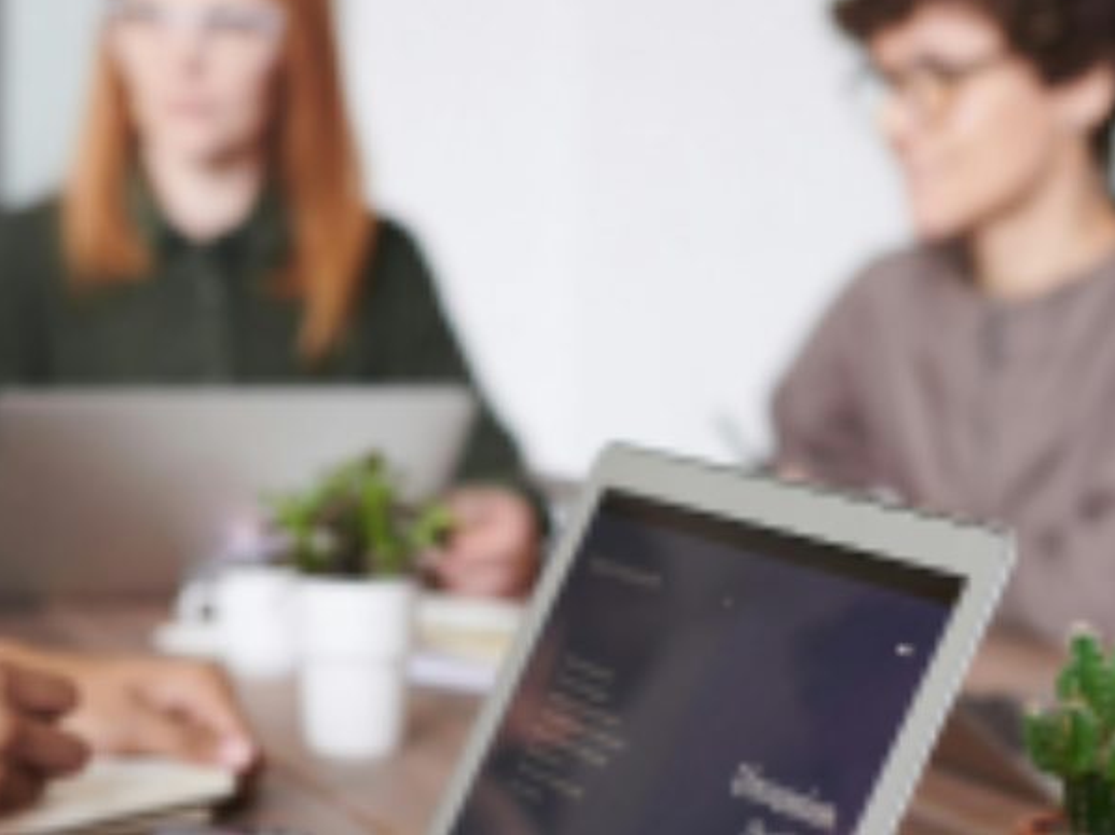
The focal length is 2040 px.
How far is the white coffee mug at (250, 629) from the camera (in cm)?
151.8
